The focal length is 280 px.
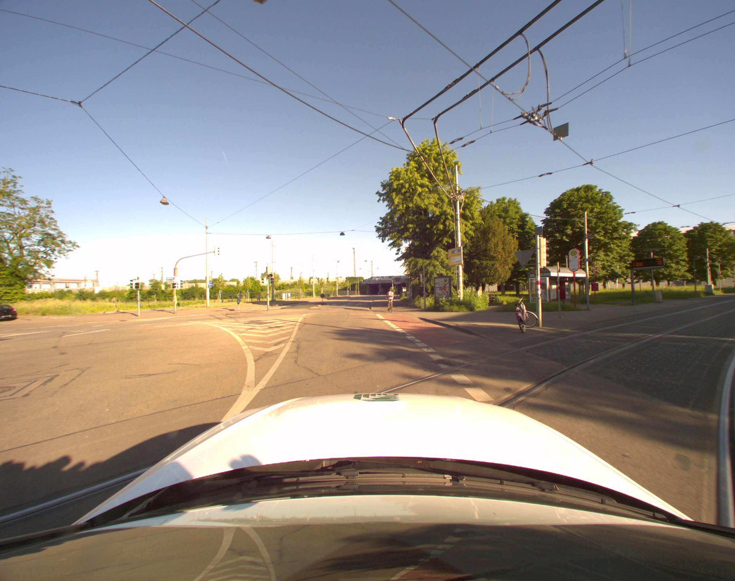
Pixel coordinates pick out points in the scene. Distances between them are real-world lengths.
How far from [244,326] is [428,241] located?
19.2 m

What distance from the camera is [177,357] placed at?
22.0 ft

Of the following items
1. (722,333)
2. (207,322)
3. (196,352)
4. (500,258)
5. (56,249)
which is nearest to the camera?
(196,352)

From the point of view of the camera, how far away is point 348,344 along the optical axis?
7.87 meters

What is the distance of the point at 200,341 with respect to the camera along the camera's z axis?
8679 millimetres

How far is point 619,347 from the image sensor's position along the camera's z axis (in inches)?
277

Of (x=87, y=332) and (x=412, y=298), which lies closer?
(x=87, y=332)

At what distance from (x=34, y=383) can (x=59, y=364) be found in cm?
152

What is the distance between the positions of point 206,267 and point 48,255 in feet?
66.0

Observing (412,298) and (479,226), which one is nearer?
(479,226)

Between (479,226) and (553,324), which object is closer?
(553,324)

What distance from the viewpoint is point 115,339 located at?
933 centimetres

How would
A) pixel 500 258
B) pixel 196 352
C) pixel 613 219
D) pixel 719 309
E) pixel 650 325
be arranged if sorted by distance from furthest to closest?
pixel 613 219 → pixel 500 258 → pixel 719 309 → pixel 650 325 → pixel 196 352

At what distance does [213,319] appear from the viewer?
1507cm

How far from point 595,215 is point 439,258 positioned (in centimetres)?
2010

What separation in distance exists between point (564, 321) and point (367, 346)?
911 cm

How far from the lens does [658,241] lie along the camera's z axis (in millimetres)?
54893

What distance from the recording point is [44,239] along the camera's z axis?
105 ft

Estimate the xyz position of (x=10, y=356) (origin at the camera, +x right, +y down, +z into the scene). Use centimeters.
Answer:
(-907, 168, 689)

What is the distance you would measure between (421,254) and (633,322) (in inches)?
704

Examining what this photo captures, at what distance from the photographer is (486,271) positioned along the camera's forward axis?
25792 millimetres

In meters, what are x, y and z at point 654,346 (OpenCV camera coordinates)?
(7.11, 1.43, 6.95)

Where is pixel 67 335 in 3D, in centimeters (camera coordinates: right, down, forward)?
(-1171, 176, 1055)
